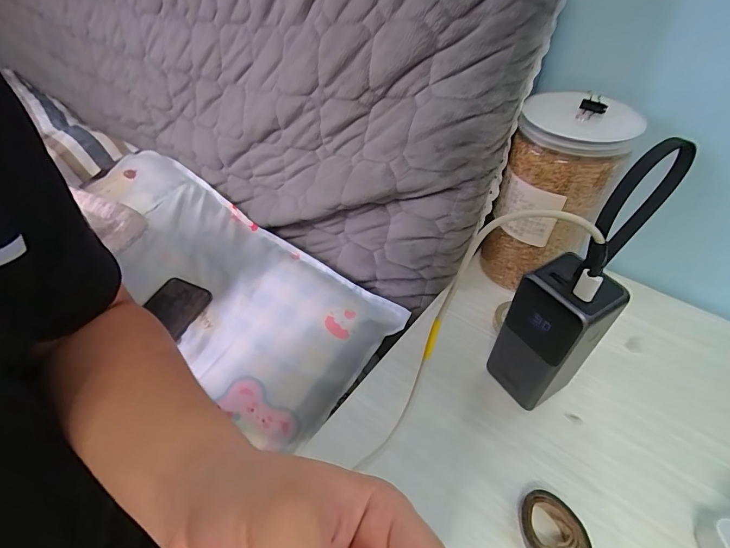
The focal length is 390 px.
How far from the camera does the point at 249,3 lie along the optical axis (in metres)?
0.444

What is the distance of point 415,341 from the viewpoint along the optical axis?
38.3 centimetres

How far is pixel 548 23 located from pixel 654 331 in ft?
1.012

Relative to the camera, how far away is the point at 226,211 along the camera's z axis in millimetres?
581

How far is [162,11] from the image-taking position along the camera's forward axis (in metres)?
0.550

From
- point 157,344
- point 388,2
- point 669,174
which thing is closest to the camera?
point 669,174

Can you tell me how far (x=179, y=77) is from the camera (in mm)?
576

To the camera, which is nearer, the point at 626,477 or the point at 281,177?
the point at 626,477

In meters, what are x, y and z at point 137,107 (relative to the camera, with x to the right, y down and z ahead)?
(-0.406, -0.296, 0.686)

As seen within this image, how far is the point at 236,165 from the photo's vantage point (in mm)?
571

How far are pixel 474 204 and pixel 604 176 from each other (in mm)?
107

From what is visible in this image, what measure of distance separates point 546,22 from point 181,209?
515 millimetres

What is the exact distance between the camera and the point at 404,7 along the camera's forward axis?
0.333 metres

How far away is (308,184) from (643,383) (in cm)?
41.1

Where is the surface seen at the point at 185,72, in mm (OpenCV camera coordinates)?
(-265, -297, 565)

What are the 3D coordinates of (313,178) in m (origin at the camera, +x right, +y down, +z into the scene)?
(-0.063, -0.118, 0.475)

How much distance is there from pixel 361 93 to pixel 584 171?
21.7 cm

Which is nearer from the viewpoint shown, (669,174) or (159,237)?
(669,174)

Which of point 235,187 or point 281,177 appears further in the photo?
point 235,187

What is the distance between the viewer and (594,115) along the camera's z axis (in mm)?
333

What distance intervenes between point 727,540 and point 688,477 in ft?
0.194

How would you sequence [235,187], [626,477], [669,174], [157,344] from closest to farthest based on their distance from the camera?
1. [669,174]
2. [157,344]
3. [626,477]
4. [235,187]

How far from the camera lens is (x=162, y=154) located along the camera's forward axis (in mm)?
684
